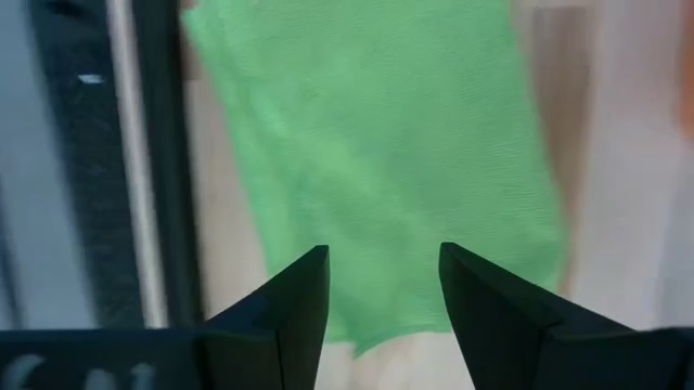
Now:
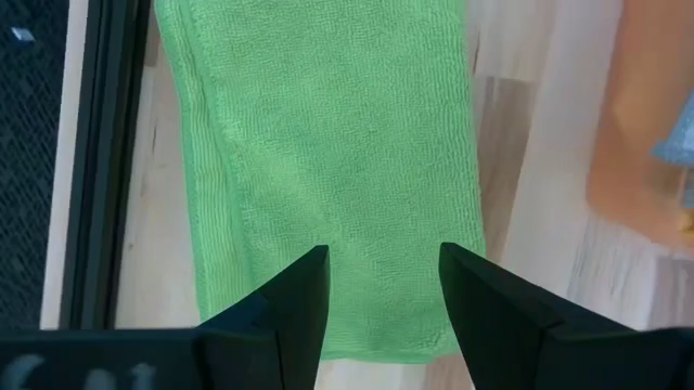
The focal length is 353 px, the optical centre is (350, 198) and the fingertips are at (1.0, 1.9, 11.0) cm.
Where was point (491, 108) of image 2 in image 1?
[543, 45]
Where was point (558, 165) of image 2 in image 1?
[637, 91]
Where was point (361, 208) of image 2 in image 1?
[419, 180]
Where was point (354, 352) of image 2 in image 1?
[433, 324]
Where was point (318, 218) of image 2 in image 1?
[375, 197]
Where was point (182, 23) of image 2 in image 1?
[212, 31]
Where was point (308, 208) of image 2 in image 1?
[363, 189]
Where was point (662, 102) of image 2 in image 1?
out of view
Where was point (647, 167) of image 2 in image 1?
out of view
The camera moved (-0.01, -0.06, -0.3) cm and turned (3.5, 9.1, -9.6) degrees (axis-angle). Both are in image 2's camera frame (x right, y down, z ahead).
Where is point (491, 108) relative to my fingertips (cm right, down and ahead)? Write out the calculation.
In image 1: (543, 45)
Lens distortion: small
With the camera's turn undone = (543, 45) rotated by (-3.5, -9.1, 9.6) degrees = (491, 106)
Parallax in y = 106 - 108 = -2 px, too small to triangulate
Estimated depth ≈ 20.1 cm
Right of the camera = (x - centre x) · depth / focal length = (491 - 350) · 20.1 / 353 = 8.0 cm
Down from the camera = (y - centre y) · depth / focal length = (108 - 198) · 20.1 / 353 = -5.1 cm
From the fingertips = (right, down, depth) - fingertips = (8.0, -5.1, 20.1) - (1.0, 1.9, 11.0) = (7.0, -7.0, 9.1) cm
If I closed now, would that point be between the fingertips? no
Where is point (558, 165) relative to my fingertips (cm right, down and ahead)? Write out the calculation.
In image 1: (637, 91)
Lens distortion: small
With the camera's turn undone = (637, 91) rotated by (-3.5, -9.1, 9.6) degrees = (561, 163)
Parallax in x = 561 - 558 = 3 px, too small to triangulate
Estimated depth ≈ 20.3 cm
Right of the camera = (x - centre x) · depth / focal length = (558 - 350) · 20.3 / 353 = 12.0 cm
Down from the camera = (y - centre y) · depth / focal length = (165 - 198) · 20.3 / 353 = -1.9 cm
From the fingertips = (right, down, depth) - fingertips = (12.0, -1.9, 20.3) - (1.0, 1.9, 11.0) = (11.0, -3.8, 9.3) cm
If I closed now, would that point be between the fingertips? no
